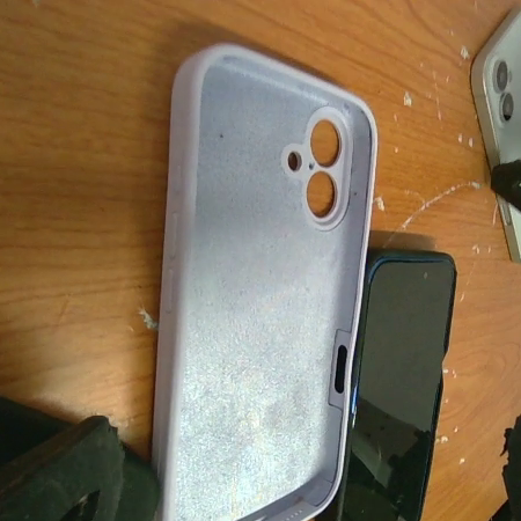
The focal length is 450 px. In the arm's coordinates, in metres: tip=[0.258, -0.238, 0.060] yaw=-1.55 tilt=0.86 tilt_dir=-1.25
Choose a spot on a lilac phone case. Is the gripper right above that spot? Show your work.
Lilac phone case: at (257, 312)
Going straight down, the gripper lands at: (182, 378)
Error right in the image ≈ 0.028 m
Error up in the image ≈ 0.013 m
Image right, in the arm's axes = (cos(yaw), sin(yaw)) = (cos(-1.55), sin(-1.55)) = (0.021, -1.000)
Image up, in the arm's axes = (-sin(yaw), cos(yaw)) = (1.000, 0.021)
Move = error right × image right + error up × image up = 0.028 × (0.021, -1.000) + 0.013 × (1.000, 0.021) = (0.014, -0.028) m
Goal = tip + move = (0.258, -0.238) + (0.014, -0.028) = (0.272, -0.266) m
Length of the move = √(0.014² + (-0.028)²) = 0.031 m
Lined up (within 0.02 m)? 0.031 ≥ 0.02, so no
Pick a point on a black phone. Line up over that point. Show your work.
Black phone: at (397, 393)
Going straight down, the gripper lands at: (182, 378)
Error right in the image ≈ 0.100 m
Error up in the image ≈ -0.038 m
Image right, in the arm's axes = (cos(yaw), sin(yaw)) = (cos(-1.55), sin(-1.55)) = (0.021, -1.000)
Image up, in the arm's axes = (-sin(yaw), cos(yaw)) = (1.000, 0.021)
Move = error right × image right + error up × image up = 0.100 × (0.021, -1.000) + (-0.038) × (1.000, 0.021) = (-0.036, -0.101) m
Goal = tip + move = (0.258, -0.238) + (-0.036, -0.101) = (0.222, -0.339) m
Length of the move = √((-0.036)² + (-0.101)²) = 0.107 m
Lined up already (within 0.02 m)? 0.107 ≥ 0.02, so no
